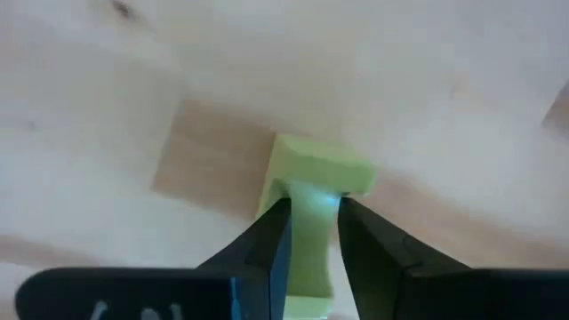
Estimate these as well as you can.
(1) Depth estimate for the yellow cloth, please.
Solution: The camera can't see the yellow cloth from here.
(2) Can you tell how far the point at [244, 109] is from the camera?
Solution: 11.3 cm
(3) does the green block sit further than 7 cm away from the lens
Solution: Yes
